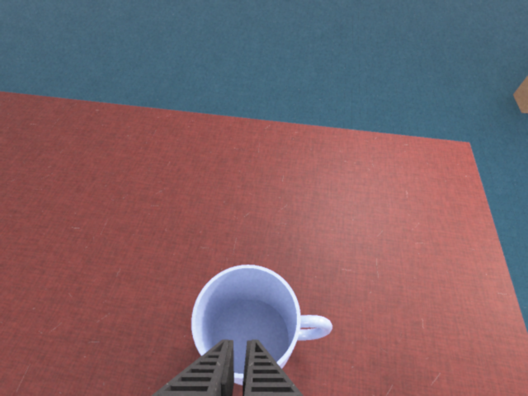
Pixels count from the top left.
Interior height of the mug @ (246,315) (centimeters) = 9
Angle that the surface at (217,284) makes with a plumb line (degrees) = 1
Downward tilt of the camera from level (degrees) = 55
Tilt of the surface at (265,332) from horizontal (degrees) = 0
